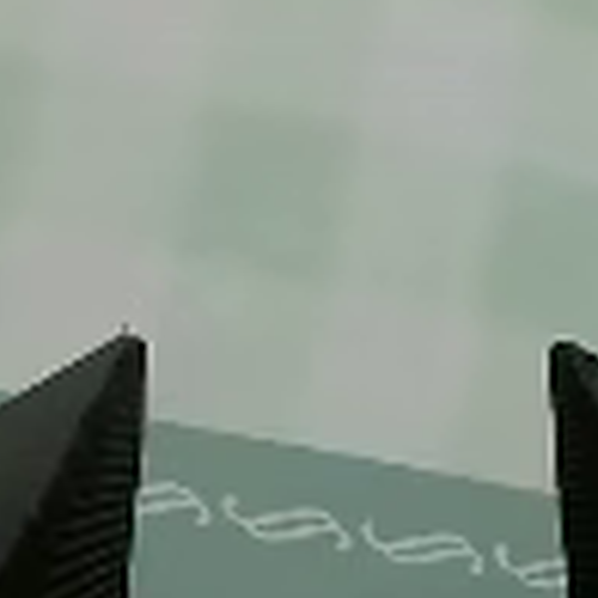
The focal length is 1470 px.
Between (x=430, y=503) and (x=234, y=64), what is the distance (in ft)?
0.393

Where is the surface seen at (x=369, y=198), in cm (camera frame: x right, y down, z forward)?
(1.8, -2.5, 36.7)

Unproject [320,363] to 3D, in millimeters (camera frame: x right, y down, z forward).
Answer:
(5, 16, 366)

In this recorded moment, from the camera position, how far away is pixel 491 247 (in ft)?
1.218

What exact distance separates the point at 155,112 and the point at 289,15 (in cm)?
4.2

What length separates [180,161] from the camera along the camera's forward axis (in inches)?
14.19

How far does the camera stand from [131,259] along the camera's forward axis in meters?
0.360

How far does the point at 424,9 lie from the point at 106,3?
8.0 cm

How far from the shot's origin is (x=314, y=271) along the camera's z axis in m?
0.365

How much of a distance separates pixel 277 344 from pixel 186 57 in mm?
74

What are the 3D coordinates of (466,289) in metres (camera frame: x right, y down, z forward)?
(0.042, -0.002, 0.371)

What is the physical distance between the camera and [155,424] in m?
0.361

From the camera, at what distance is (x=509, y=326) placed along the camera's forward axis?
37.2 cm

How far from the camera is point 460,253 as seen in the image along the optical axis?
1.215 feet

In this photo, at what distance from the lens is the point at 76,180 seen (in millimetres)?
357

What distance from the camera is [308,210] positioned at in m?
0.365

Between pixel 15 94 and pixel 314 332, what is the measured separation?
93 millimetres

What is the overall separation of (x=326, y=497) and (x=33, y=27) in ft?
0.445
